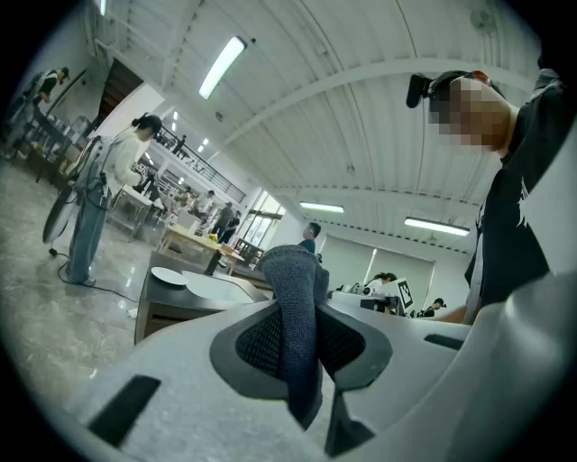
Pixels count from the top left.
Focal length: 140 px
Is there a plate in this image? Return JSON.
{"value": true}
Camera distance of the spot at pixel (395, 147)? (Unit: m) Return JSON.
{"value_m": 1.34}
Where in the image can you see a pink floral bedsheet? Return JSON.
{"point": null}
